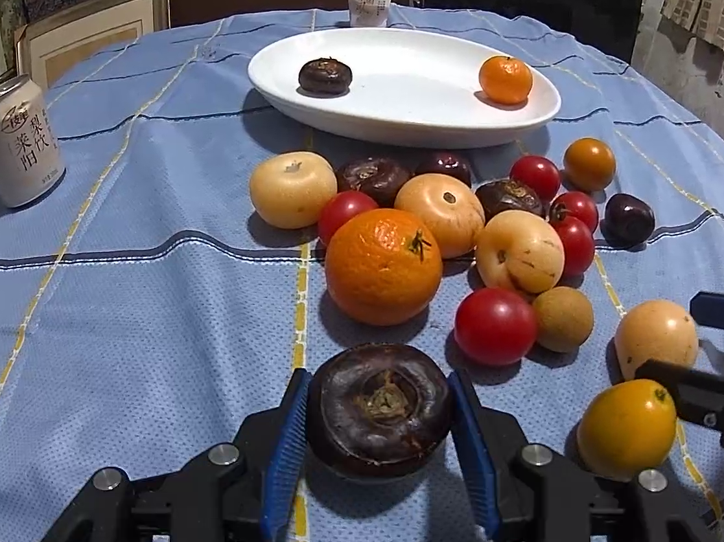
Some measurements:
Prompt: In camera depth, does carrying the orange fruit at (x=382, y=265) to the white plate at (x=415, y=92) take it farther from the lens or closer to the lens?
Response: farther

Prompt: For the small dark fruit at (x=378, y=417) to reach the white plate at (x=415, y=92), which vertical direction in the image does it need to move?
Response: up

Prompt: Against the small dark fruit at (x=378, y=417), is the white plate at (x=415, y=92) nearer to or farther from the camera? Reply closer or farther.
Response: farther

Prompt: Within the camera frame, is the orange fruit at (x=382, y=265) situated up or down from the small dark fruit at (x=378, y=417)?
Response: up

